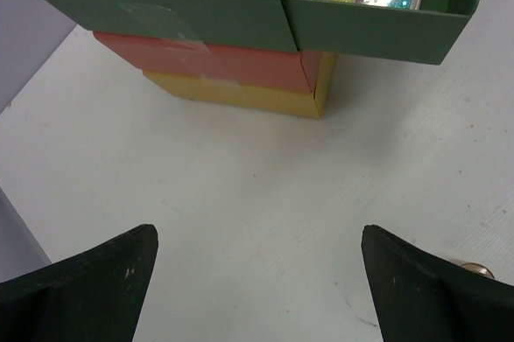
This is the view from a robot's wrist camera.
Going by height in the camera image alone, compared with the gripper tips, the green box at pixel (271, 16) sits higher.
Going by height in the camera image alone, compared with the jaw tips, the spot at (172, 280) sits lower.
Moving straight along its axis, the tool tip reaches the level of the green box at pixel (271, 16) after 137 mm.
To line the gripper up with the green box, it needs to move 6 mm right.
